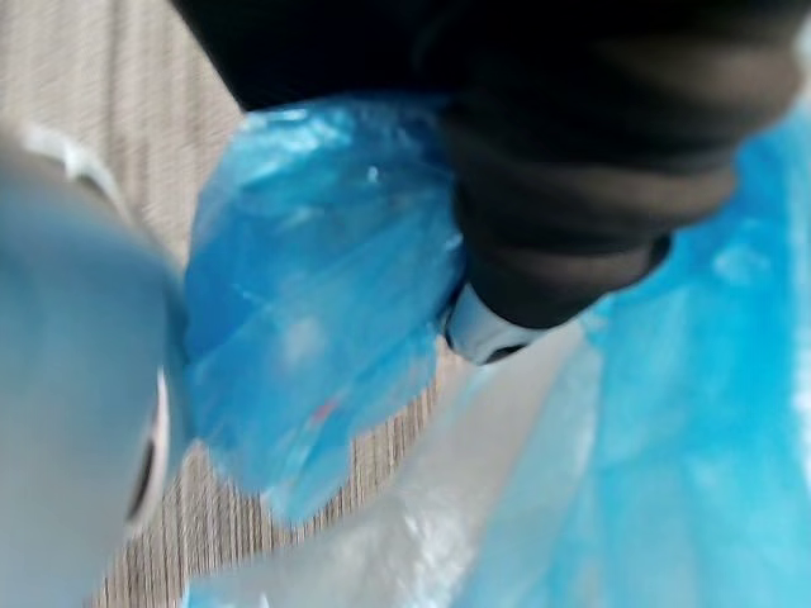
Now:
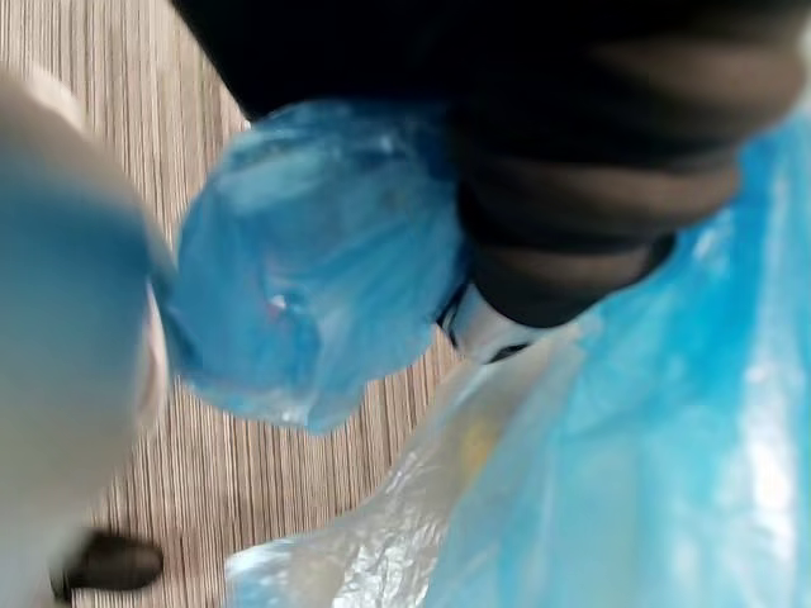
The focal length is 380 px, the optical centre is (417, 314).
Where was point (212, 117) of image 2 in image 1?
hidden
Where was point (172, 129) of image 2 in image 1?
hidden
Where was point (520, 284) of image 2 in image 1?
on the gripper
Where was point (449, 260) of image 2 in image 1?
moved
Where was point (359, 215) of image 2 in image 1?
moved
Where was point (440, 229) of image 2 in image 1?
moved
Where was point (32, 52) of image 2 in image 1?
hidden
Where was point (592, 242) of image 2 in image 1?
on the gripper
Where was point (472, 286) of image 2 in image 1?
on the gripper
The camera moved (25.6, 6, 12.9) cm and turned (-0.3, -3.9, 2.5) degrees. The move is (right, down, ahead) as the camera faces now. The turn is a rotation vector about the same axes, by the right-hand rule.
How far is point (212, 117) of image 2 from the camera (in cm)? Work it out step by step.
In image 1: hidden, so can't triangulate
Depth ≈ 51.9 cm
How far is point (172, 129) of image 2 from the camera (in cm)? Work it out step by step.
In image 1: hidden, so can't triangulate
Depth ≈ 49.5 cm
